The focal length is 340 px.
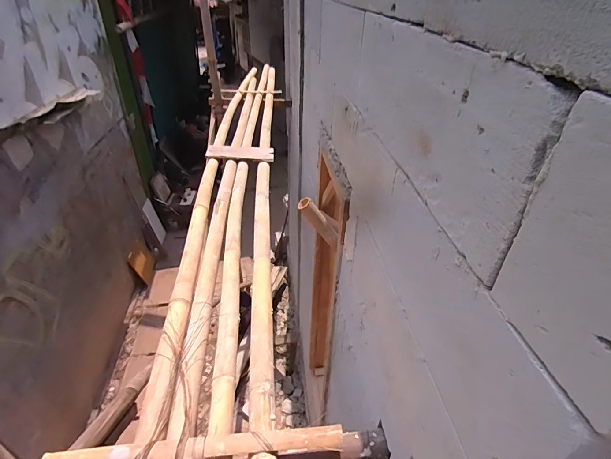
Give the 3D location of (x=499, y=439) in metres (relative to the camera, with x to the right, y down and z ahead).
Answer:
(0.197, 0.213, 0.342)

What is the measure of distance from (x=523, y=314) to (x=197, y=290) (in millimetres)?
892

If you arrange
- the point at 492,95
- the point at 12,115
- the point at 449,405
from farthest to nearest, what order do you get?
the point at 12,115
the point at 449,405
the point at 492,95

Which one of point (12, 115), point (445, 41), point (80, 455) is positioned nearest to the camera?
point (445, 41)

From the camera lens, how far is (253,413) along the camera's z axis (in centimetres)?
73.3

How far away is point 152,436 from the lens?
2.275 ft

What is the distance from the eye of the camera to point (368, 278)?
30.93 inches

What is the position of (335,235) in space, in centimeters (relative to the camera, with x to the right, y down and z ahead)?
(9.6, 1.9, 106.7)

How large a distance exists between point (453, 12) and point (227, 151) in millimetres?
1591

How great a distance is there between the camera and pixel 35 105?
6.990ft

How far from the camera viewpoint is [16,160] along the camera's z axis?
6.837 feet

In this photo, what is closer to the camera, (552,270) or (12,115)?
(552,270)

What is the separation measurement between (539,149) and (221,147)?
70.87 inches

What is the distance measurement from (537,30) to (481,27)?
81 mm

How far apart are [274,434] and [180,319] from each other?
15.39 inches

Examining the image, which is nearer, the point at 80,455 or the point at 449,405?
the point at 449,405

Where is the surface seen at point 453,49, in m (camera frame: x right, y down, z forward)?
(0.167, -0.203, 0.374)

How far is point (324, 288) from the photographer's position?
1.727m

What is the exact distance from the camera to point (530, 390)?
0.292 meters

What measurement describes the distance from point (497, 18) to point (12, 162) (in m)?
2.526

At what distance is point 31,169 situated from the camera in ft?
7.303

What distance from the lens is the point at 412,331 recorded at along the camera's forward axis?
54.4 cm

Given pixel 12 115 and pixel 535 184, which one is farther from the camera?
pixel 12 115
